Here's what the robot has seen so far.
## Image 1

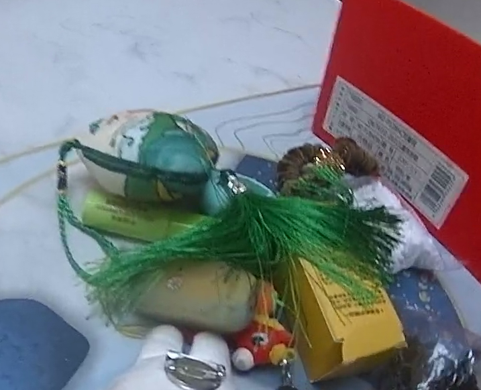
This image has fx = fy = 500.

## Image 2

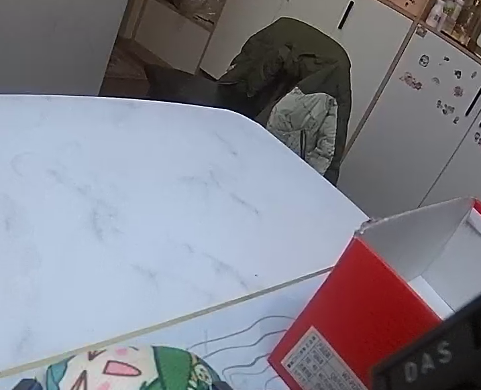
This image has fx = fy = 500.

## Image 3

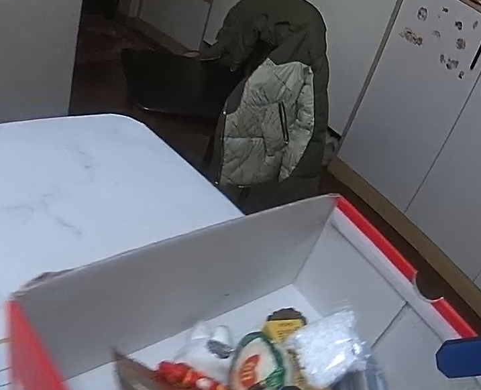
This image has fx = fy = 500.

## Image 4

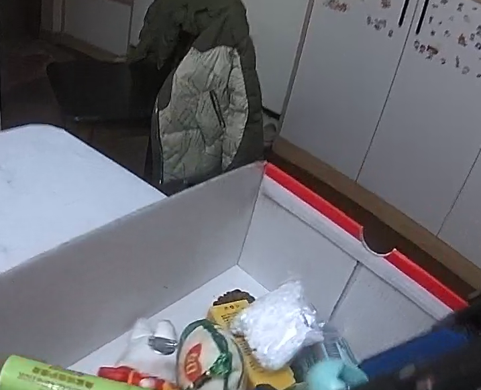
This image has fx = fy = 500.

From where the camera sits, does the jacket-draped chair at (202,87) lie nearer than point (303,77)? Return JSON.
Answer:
{"value": true}
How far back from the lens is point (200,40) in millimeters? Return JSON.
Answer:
{"value_mm": 1295}
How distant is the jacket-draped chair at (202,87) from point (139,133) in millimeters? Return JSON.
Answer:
{"value_mm": 223}
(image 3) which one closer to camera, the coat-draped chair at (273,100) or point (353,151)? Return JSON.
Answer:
{"value": "coat-draped chair at (273,100)"}
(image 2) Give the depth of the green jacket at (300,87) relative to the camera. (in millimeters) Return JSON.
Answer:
{"value_mm": 1415}
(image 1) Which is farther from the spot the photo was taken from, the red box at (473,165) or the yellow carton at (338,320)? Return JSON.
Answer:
{"value": "red box"}
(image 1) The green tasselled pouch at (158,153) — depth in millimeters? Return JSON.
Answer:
{"value_mm": 195}
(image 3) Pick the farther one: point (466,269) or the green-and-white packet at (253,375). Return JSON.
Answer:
{"value": "point (466,269)"}
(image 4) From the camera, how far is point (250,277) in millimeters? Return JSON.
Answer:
{"value_mm": 437}
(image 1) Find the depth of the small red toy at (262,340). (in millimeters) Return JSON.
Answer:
{"value_mm": 179}
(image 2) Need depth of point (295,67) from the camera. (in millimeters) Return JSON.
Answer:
{"value_mm": 1532}
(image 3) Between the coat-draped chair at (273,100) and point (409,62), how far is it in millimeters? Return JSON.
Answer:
{"value_mm": 810}
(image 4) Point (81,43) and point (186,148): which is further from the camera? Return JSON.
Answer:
{"value": "point (81,43)"}
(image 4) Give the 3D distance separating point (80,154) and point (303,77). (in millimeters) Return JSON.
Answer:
{"value_mm": 1629}
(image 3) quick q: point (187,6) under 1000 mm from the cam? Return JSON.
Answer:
{"value": false}
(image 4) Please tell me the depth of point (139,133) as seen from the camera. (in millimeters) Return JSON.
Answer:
{"value_mm": 1379}
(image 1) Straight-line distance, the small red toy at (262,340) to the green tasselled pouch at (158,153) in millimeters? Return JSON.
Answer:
{"value_mm": 82}
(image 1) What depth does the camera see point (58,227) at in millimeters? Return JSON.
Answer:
{"value_mm": 221}
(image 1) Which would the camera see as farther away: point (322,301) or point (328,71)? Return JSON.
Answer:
{"value": "point (328,71)"}
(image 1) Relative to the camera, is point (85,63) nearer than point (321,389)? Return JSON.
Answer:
{"value": false}
